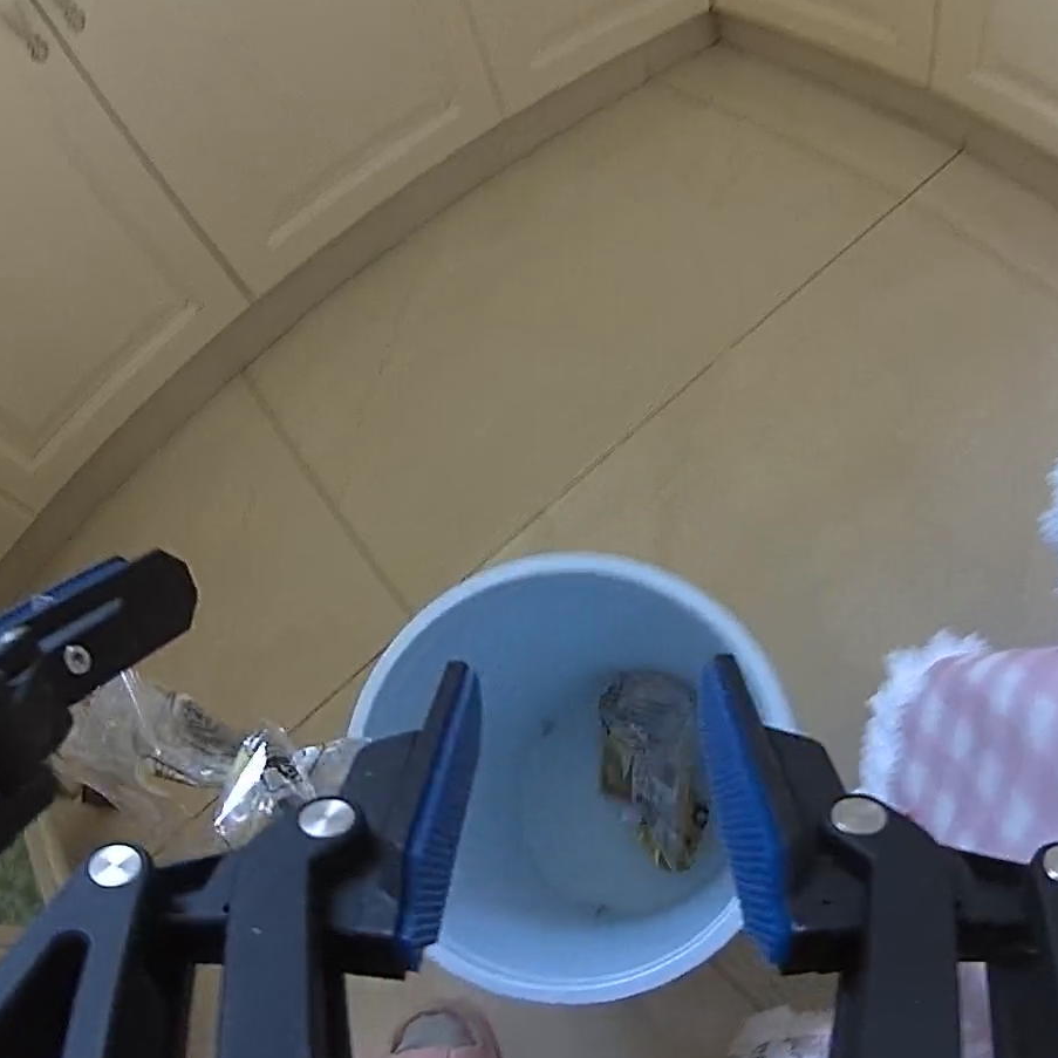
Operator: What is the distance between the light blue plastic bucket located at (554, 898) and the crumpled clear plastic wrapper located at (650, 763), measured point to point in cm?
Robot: The distance from the light blue plastic bucket located at (554, 898) to the crumpled clear plastic wrapper located at (650, 763) is 13.3 cm.
